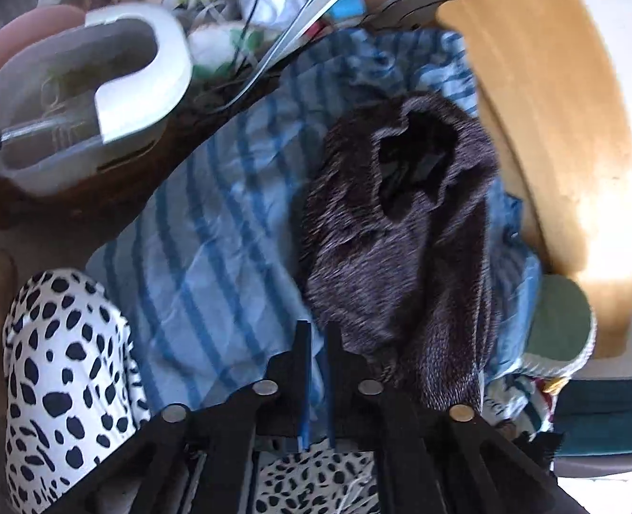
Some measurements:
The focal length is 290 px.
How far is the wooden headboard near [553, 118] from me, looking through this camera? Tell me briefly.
The wooden headboard near [553, 118] lies at roughly 44.7 cm from the camera.
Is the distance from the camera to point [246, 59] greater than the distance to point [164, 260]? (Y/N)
Y.
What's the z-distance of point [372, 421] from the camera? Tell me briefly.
Looking through the camera, point [372, 421] is about 7.1 cm away.
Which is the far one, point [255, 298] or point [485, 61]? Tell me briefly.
Out of point [255, 298] and point [485, 61], the one further from the camera is point [485, 61].
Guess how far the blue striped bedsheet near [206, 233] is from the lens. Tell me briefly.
The camera sees the blue striped bedsheet near [206, 233] at a depth of 28.1 cm.
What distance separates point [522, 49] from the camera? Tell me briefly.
Point [522, 49] sits 37.2 cm from the camera.
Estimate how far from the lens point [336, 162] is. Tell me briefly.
Point [336, 162] lies at roughly 33.5 cm from the camera.
